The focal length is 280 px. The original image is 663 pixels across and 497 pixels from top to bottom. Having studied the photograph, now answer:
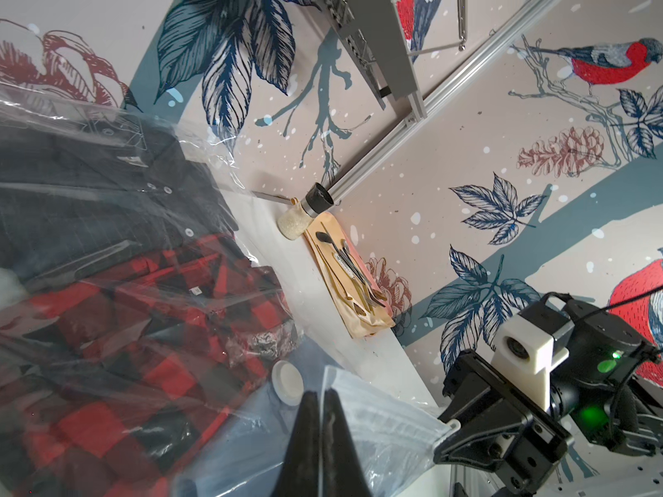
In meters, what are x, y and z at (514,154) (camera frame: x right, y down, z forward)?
(0.480, -0.233, 0.760)

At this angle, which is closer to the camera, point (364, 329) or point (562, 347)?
point (562, 347)

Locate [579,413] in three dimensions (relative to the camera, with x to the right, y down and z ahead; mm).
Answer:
(231, 145, 276)

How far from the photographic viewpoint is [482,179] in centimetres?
79.1

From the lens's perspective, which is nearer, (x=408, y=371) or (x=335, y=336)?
(x=335, y=336)

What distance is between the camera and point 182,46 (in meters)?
0.366

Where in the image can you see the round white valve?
[287,381]

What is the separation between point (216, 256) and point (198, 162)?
0.606 ft

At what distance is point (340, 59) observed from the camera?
21.96 inches

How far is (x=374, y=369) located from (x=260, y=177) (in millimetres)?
506

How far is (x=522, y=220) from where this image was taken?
2.483 feet

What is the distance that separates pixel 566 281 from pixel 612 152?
296 mm

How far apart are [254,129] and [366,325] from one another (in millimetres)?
491

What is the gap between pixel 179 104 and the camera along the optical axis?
16.68 inches

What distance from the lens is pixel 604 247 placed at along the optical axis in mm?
690

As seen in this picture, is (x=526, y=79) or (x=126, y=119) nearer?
(x=126, y=119)

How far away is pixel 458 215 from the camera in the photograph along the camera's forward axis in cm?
82.0

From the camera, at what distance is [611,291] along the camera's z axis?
0.688m
